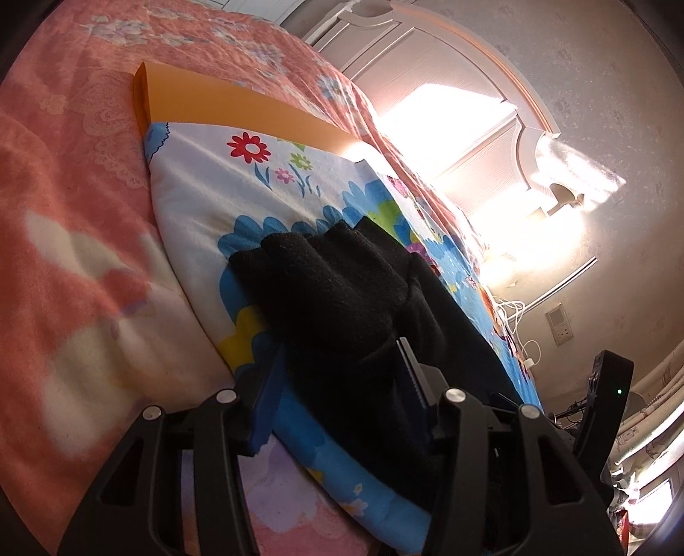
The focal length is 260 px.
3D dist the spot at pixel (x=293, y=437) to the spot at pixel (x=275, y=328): 53 mm.
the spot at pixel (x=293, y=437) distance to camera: 101 mm.
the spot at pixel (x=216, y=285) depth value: 118 mm.
